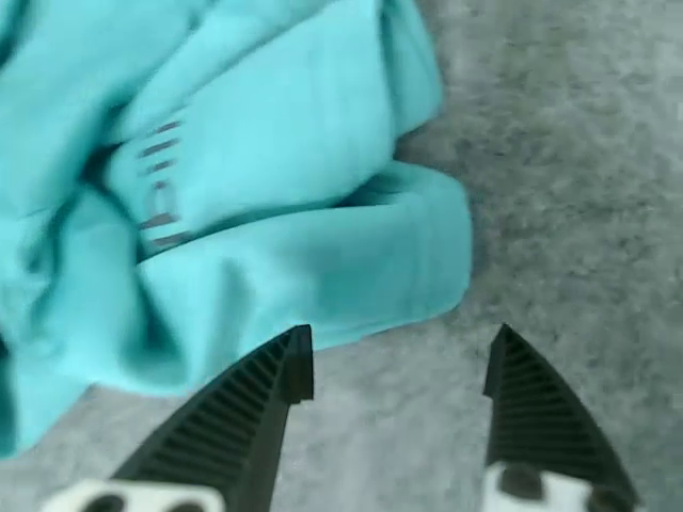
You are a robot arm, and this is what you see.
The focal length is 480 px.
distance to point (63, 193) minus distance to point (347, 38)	2.5 centimeters
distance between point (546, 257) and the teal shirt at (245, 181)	9.1 centimeters
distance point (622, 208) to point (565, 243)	1.9 centimeters
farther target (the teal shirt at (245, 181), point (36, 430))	Point (36, 430)
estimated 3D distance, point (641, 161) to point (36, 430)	20.6 centimeters
